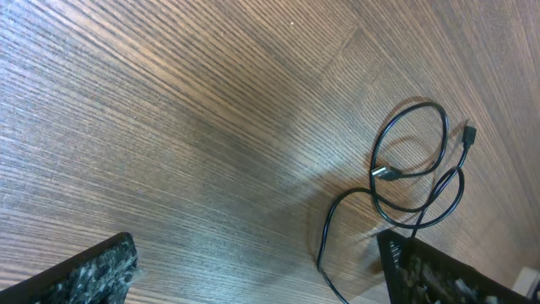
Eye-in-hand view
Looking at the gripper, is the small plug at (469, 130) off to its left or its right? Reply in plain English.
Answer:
Right.
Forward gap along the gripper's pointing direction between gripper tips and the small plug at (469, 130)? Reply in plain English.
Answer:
About 17.8 cm.
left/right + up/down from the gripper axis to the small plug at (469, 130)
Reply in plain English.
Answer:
Move 19.5 cm to the right and 2.5 cm down.
